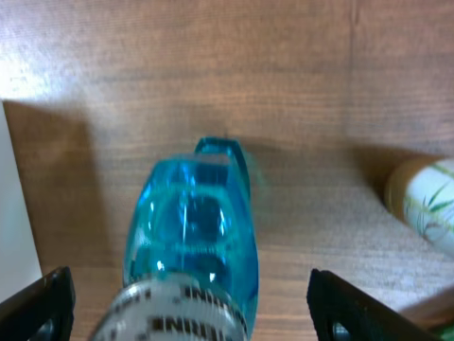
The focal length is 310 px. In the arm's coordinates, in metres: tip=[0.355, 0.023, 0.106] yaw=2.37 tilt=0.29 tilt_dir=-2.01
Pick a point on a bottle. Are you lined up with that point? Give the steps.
Bottle: at (192, 256)
Spot straight below the gripper: (216, 194)
Error right in the image ~ -0.001 m
Error up in the image ~ 0.011 m, after correcting for the viewing angle (in raw pixels, the point is below the landing spot)
Image right, in the arm's axes = (cos(yaw), sin(yaw)) = (cos(2.37), sin(2.37)) = (-0.717, 0.697)
Image up, in the arm's axes = (-sin(yaw), cos(yaw)) = (-0.697, -0.717)
Move = error right * image right + error up * image up = -0.001 * (-0.717, 0.697) + 0.011 * (-0.697, -0.717) = (-0.007, -0.009) m
Target = tip + move = (0.355, 0.023) + (-0.007, -0.009) = (0.348, 0.014) m
Length of the move = sqrt((-0.007)**2 + (-0.009)**2) = 0.011 m
Lined up (within 0.02 m)? 0.011 < 0.02, so yes
